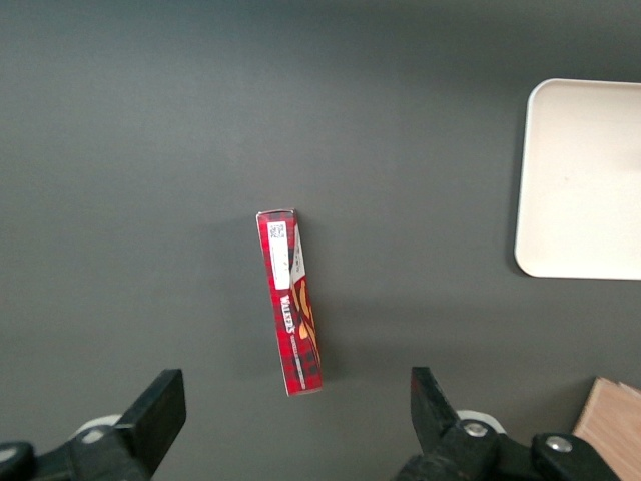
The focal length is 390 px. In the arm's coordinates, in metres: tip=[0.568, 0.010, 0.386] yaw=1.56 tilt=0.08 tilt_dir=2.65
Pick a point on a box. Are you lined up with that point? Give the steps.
Box: pixel (290, 300)
Going straight down, the gripper lands at: (302, 264)
Gap right in the picture ≈ -0.014 m
Gap up in the picture ≈ -0.041 m
Picture right, in the arm's axes = (cos(yaw), sin(yaw)) = (cos(1.56), sin(1.56)) = (0.011, 1.000)
Picture up, in the arm's axes = (-sin(yaw), cos(yaw)) = (-1.000, 0.011)
Move = gap right × picture right + gap up × picture up = -0.014 × (0.011, 1.000) + (-0.041) × (-1.000, 0.011) = (0.041, -0.014) m
Target = tip + move = (0.568, 0.010) + (0.041, -0.014) = (0.609, -0.004) m
Length of the move = √(0.041² + (-0.014)²) = 0.043 m
Lined up (within 0.02 m)? 0.043 ≥ 0.02, so no
